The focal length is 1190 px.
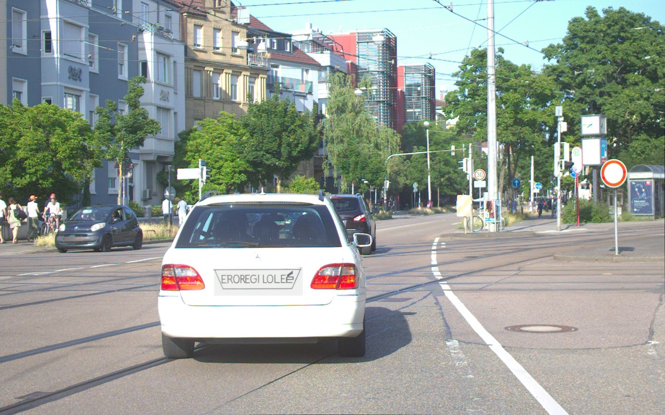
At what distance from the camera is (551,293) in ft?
57.9

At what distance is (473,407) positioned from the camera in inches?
330

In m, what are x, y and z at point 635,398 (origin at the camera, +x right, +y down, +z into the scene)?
(2.24, 1.43, 8.71)

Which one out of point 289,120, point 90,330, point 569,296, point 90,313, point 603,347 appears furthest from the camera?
point 289,120

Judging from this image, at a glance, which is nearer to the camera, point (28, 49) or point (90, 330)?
point (90, 330)

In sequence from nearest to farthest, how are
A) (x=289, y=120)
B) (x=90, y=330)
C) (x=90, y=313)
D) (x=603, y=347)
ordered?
(x=603, y=347)
(x=90, y=330)
(x=90, y=313)
(x=289, y=120)

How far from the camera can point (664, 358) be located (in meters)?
10.8

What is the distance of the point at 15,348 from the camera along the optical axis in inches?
459

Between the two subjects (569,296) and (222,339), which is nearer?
(222,339)

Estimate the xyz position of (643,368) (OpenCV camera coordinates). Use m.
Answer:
(2.68, 1.40, 10.15)

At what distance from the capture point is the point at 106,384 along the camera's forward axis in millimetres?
9395

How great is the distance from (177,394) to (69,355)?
249 centimetres

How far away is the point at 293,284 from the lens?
9228 mm

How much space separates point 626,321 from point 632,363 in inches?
129

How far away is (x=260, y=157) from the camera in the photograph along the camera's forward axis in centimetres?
6618

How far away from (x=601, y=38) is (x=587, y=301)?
61.8m

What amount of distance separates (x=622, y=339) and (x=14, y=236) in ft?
111

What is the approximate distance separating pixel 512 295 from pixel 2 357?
8.37m

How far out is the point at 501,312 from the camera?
1470 centimetres

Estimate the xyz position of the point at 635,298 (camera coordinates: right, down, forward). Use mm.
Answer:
(4206, 1301, 16335)

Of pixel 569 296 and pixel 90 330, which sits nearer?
pixel 90 330

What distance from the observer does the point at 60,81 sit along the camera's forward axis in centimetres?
5852

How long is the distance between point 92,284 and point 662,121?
2396 inches
